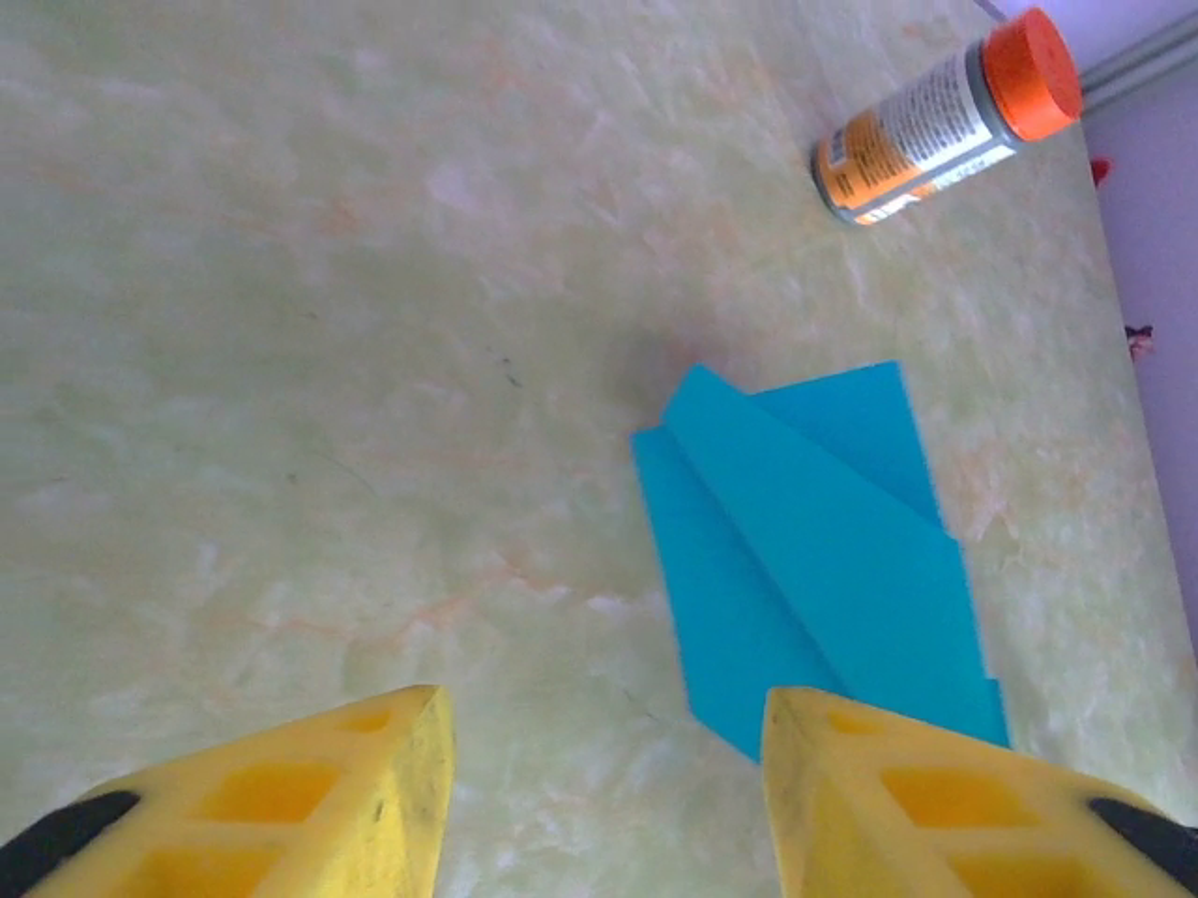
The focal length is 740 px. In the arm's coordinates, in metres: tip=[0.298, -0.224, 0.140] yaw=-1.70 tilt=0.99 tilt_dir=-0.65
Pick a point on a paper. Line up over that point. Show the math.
Paper: pixel (805, 564)
Going straight down, the gripper lands at: (316, 674)
Error right in the image ≈ 0.124 m
Error up in the image ≈ 0.035 m
Image right, in the arm's axes = (cos(yaw), sin(yaw)) = (cos(-1.70), sin(-1.70)) = (-0.129, -0.992)
Image up, in the arm's axes = (-sin(yaw), cos(yaw)) = (0.992, -0.129)
Move = error right · image right + error up · image up = 0.124 · (-0.129, -0.992) + 0.035 · (0.992, -0.129) = (0.019, -0.128) m
Target = tip + move = (0.298, -0.224) + (0.019, -0.128) = (0.317, -0.352) m
Distance to move = √(0.019² + (-0.128)²) = 0.129 m
Lined up before moving (within 0.02 m)? 0.129 ≥ 0.02, so no
